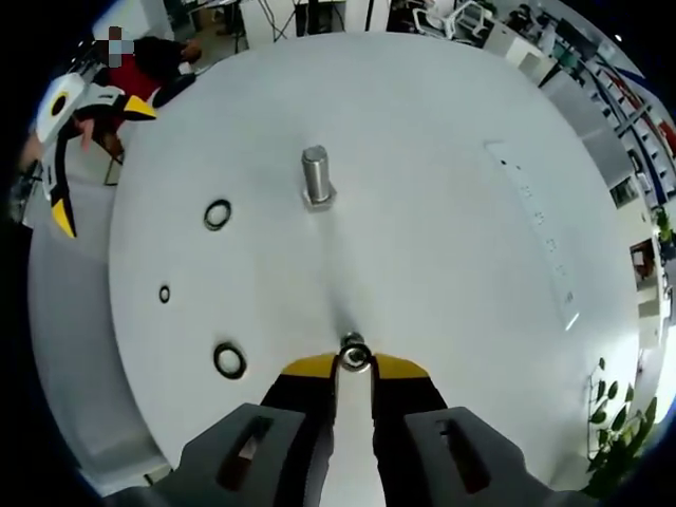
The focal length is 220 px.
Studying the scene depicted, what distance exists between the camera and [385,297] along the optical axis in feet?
0.617

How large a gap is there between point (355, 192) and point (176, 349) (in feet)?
0.792

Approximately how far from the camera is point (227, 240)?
0.637 ft

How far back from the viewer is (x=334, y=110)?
24.3 centimetres

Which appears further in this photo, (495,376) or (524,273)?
(524,273)

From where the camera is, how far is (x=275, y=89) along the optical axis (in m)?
0.256

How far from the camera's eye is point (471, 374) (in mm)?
172

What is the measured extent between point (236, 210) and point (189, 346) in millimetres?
145

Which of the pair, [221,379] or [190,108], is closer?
[221,379]

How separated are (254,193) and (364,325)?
6.52 inches

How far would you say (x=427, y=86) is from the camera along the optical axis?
10.85 inches

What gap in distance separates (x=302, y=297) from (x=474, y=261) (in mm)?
170

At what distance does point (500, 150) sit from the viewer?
247 millimetres

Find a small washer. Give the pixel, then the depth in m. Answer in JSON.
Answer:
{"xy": [355, 354], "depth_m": 0.117}

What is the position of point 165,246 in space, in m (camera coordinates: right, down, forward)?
(-0.201, -0.013, 0.189)

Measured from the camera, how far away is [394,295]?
7.44 inches

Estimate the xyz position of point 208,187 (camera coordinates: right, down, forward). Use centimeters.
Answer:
(-15.4, -7.9, 20.8)
